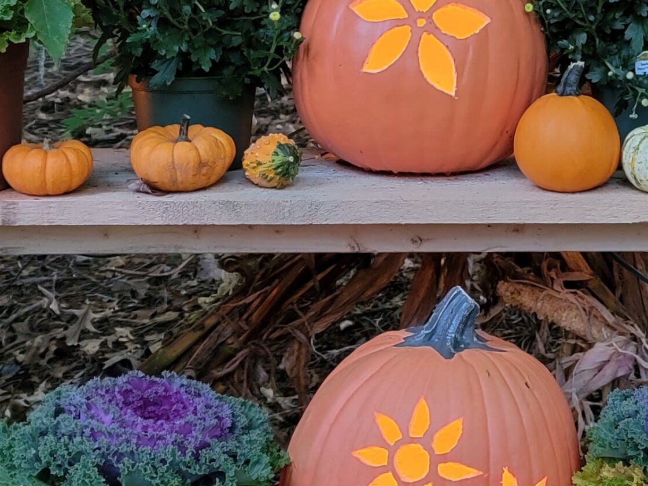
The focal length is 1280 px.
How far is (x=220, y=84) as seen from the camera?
2.52m

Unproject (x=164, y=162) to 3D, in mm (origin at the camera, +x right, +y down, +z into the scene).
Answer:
(-286, -144, 2334)

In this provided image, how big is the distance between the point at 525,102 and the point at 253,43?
21.3 inches

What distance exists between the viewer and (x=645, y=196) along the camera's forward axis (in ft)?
7.55

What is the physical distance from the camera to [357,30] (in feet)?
7.91

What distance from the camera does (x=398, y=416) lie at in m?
2.22

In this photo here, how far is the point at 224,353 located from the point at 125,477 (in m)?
1.17

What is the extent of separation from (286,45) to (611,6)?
63 cm

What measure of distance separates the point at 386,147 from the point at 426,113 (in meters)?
0.11

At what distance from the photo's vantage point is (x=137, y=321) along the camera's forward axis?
4174 millimetres

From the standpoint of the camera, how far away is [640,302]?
3179 millimetres

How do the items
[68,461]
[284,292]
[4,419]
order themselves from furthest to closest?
[284,292]
[4,419]
[68,461]

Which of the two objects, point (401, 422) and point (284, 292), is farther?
point (284, 292)

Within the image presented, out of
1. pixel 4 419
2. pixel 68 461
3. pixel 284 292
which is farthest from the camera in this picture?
pixel 284 292

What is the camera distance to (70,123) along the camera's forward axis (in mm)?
3198

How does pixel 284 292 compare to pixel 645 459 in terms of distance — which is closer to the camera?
pixel 645 459

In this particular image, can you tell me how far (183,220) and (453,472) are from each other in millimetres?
658

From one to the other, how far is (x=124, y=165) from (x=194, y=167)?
0.41 m

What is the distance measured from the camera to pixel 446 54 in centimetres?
238

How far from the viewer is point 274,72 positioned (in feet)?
8.48

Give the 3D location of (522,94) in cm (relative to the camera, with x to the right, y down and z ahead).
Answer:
(38, -29, 246)

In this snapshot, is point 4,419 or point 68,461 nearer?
point 68,461

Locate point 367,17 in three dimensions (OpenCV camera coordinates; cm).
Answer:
(8, -42, 241)
